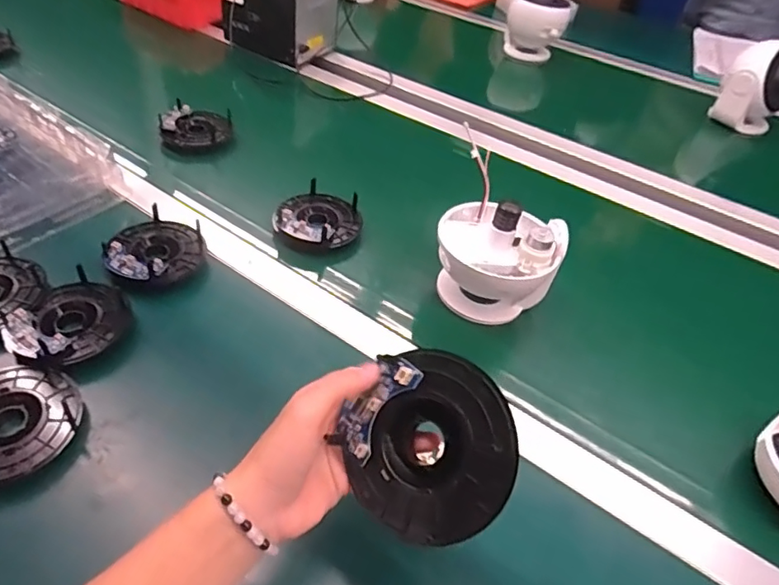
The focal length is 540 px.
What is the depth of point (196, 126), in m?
0.74
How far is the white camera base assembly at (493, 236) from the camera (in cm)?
55.5
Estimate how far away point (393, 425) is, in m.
0.29
